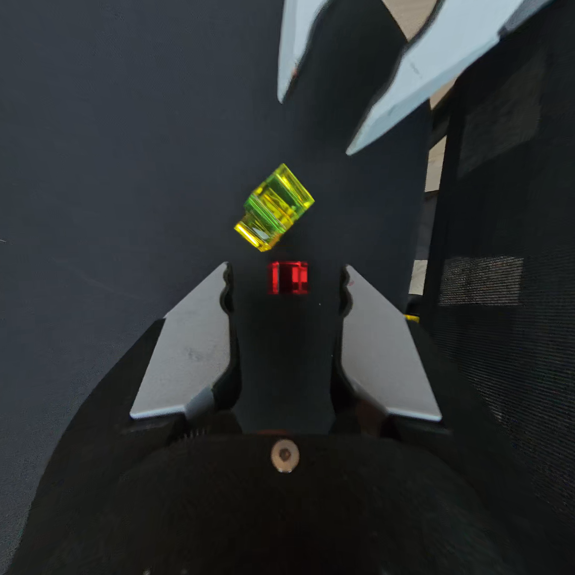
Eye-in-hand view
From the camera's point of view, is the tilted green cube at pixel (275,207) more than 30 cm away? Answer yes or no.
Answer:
No
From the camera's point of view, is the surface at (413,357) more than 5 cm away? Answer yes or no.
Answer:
Yes
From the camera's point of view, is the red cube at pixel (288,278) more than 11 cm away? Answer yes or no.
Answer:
Yes
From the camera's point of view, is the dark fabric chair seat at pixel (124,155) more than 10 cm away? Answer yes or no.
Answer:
Yes
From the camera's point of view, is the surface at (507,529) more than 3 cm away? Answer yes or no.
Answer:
Yes
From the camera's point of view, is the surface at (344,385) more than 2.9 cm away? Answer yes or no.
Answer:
Yes
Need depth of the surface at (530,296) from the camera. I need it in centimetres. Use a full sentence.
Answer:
In this image, the depth of the surface at (530,296) is roughly 14.3 cm.
